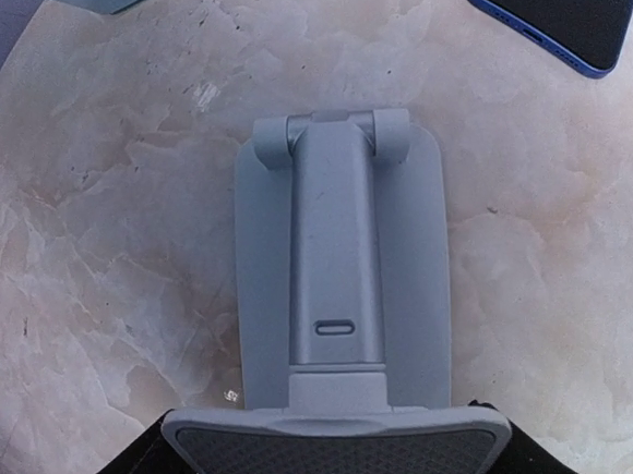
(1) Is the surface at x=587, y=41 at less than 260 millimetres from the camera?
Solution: yes
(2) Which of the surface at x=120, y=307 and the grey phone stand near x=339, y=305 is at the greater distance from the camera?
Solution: the surface at x=120, y=307
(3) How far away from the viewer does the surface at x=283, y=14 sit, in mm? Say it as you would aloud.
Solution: one hundred thirty-four millimetres
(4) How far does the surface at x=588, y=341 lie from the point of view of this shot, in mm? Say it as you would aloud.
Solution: one hundred eleven millimetres
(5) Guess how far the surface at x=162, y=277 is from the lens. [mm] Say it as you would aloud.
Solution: one hundred thirty-two millimetres
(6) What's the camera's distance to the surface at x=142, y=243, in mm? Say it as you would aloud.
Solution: one hundred thirty-four millimetres
